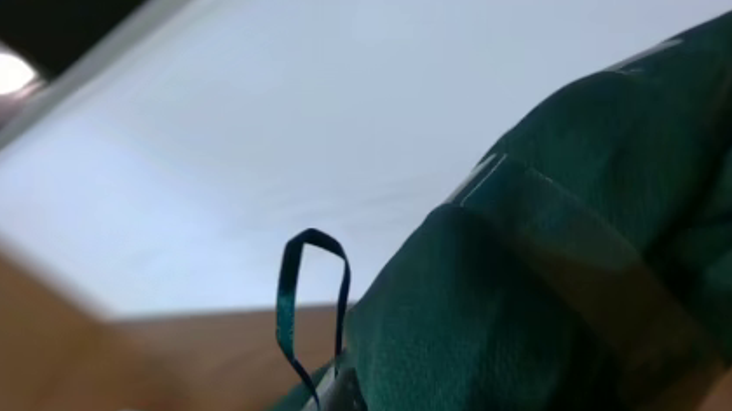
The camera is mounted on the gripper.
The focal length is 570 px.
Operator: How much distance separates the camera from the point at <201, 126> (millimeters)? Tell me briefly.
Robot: The point at <201, 126> appears at a camera distance of 541 mm.
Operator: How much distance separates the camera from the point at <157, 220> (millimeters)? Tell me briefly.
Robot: The point at <157, 220> appears at a camera distance of 744 mm.
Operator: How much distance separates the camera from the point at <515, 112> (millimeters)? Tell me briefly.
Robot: The point at <515, 112> appears at a camera distance of 365 mm.
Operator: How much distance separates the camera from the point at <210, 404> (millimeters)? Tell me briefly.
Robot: The point at <210, 404> appears at a camera distance of 743 mm.
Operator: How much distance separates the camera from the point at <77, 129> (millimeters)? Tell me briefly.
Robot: The point at <77, 129> appears at a camera distance of 653 mm.
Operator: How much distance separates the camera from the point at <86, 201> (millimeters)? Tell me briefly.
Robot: The point at <86, 201> appears at a camera distance of 797 mm.
